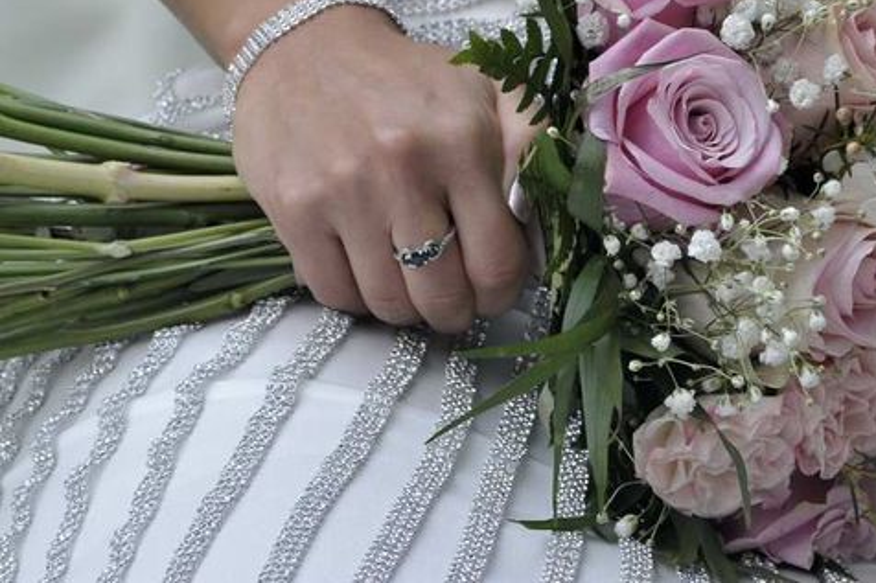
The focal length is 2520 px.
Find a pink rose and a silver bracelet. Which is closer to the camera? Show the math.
Pink rose: pixel (683, 127), depth ~ 76.9 cm
Silver bracelet: pixel (288, 26), depth ~ 92.6 cm
Depths: 76.9 < 92.6
Closer: pink rose
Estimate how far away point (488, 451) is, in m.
0.846
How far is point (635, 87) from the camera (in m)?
0.771
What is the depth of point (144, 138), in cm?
93.3
